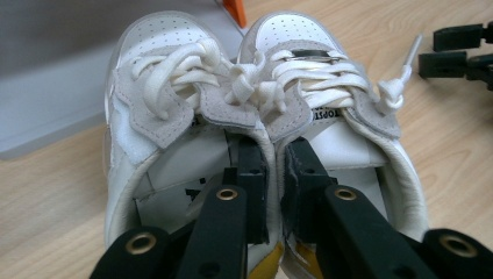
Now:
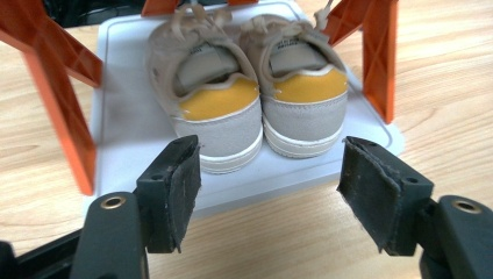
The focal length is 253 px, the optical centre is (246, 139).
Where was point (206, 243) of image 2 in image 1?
[94, 140]
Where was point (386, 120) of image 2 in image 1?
[239, 23]
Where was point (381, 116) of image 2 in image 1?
[236, 21]
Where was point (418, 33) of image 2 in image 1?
out of view
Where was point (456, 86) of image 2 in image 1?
out of view
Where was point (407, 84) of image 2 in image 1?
out of view
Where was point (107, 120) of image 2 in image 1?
out of view
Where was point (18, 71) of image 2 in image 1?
out of view
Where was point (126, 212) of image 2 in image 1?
on the gripper
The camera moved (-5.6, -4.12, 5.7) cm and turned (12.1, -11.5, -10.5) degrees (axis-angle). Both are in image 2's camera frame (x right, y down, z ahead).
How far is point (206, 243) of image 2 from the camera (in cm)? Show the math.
Same point in image 1: (94, 140)
Lens distortion: small
Corrected for the turn = (94, 140) rotated by (-12.1, 11.5, 10.5) degrees = (152, 170)
Shift in y = 170 − 243 = -73 px
Pixels from centre = 170 − 139 = 31 px
Depth = (focal length × move down − pixels from centre × move ahead) ÷ shift = (253 × (-4.12) − 31 × 5.7) ÷ (-73) = (-1042.36 − 176.7) ÷ (-73) = -1219.06 ÷ (-73) = 16.7 cm
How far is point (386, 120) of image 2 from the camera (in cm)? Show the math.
Same point in image 1: (239, 23)
Lens distortion: small
Corrected for the turn = (239, 23) rotated by (-12.1, 11.5, 10.5) degrees = (305, 86)
Shift in x = 305 − 386 = -81 px
Pixels from centre = 305 − 246 = 59 px
Depth = (focal length × move right − pixels from centre × move ahead) ÷ shift = (253 × (-5.6) − 59 × 5.7) ÷ (-81) = (-1416.8 − 336.3) ÷ (-81) = -1753.1 ÷ (-81) = 21.6 cm
